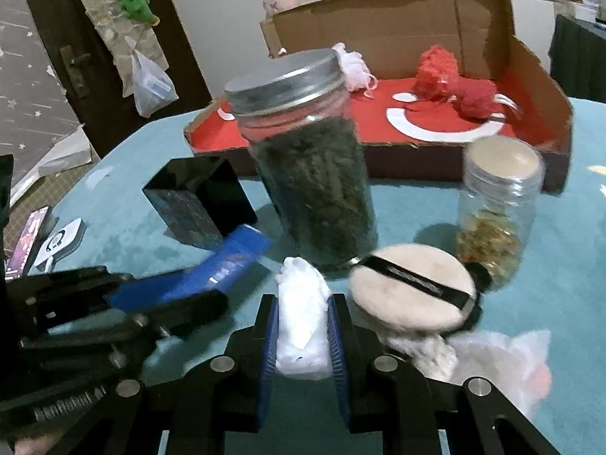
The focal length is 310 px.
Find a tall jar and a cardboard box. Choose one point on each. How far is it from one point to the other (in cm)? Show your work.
Tall jar: at (290, 107), depth ≈ 11.7 cm
Cardboard box: at (391, 26), depth ≈ 35.4 cm
Offset in the image plane ≈ 26.4 cm
Depth offset = 35.4 − 11.7 = 23.7 cm
Distance = √(offset in the image plane² + depth offset²) = √(26.4² + 23.7²) = 35.5 cm
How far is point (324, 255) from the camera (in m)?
0.177
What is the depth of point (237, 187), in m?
0.229
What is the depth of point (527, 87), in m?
0.235
